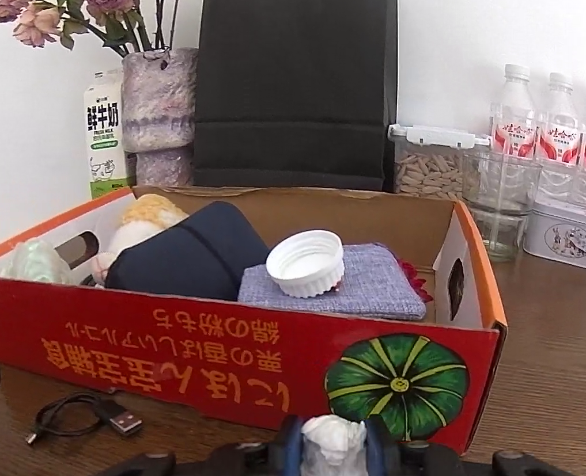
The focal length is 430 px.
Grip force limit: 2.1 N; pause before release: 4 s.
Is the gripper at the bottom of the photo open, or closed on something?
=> Closed on something white
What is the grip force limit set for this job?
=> 2.1 N
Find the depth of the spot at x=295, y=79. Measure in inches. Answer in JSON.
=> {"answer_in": 20}
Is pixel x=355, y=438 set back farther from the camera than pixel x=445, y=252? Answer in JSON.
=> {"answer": false}
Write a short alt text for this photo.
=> A red cardboard box holding assorted items sits on a dark wooden table, with flowers, a milk carton and water bottles behind it.
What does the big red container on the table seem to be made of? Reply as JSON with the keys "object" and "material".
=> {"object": "red box", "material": "cardboard"}
